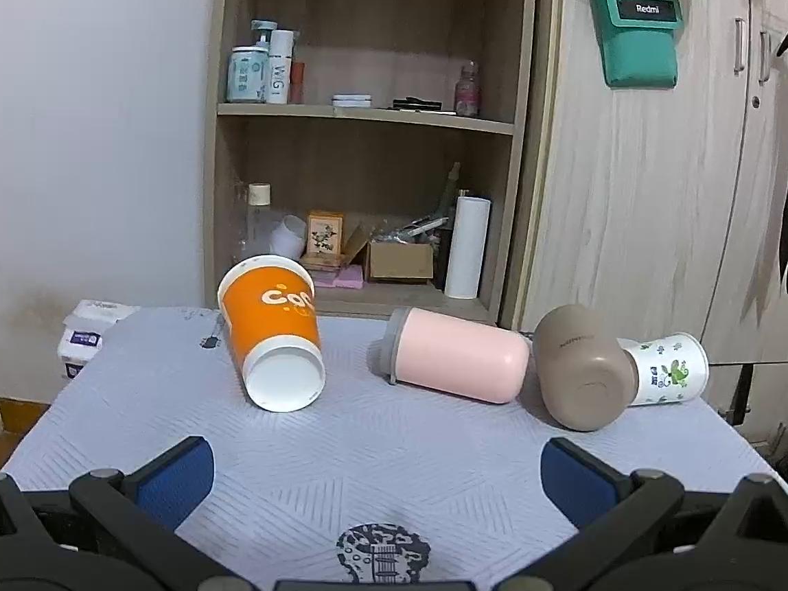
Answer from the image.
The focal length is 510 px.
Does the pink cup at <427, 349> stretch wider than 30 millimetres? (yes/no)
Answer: yes
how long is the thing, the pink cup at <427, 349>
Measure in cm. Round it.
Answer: 12 centimetres end to end.
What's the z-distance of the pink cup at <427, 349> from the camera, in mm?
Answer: I'd estimate 397 millimetres.
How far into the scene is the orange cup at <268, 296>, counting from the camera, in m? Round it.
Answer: Its depth is about 0.40 metres.
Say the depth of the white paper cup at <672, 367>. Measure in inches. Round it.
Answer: Around 15 inches.
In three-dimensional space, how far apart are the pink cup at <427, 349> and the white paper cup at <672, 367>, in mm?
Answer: Just about 220 millimetres.
